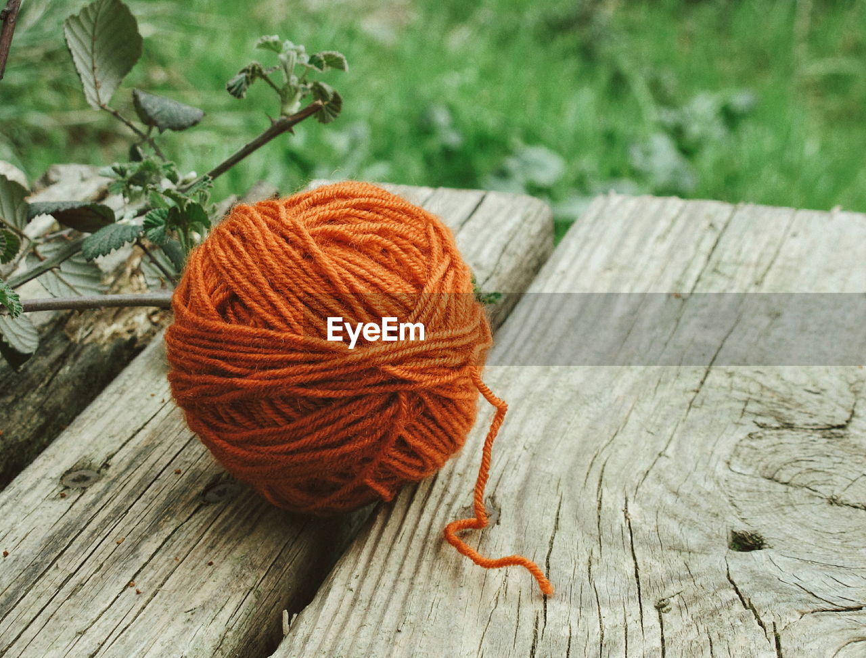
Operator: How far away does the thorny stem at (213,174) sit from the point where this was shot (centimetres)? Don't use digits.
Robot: forty-two centimetres
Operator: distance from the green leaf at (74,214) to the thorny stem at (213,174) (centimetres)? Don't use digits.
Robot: five centimetres
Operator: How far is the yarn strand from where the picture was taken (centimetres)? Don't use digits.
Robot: thirty-six centimetres
